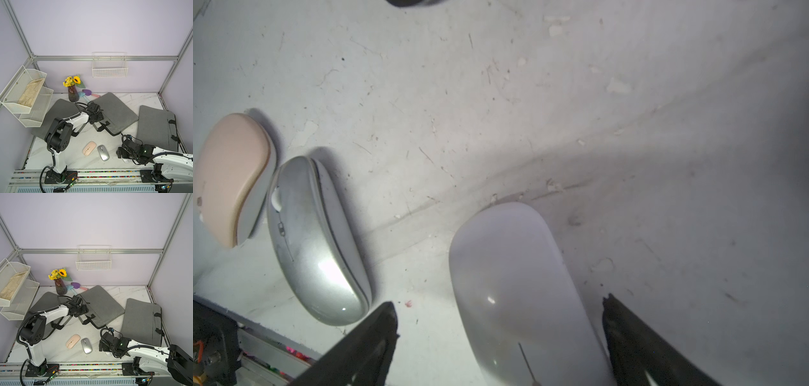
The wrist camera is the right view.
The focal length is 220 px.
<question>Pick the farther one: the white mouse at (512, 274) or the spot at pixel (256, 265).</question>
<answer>the spot at pixel (256, 265)</answer>
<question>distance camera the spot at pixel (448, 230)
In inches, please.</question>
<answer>5.0 in</answer>
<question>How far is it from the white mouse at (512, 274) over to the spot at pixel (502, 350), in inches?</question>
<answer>1.1 in</answer>
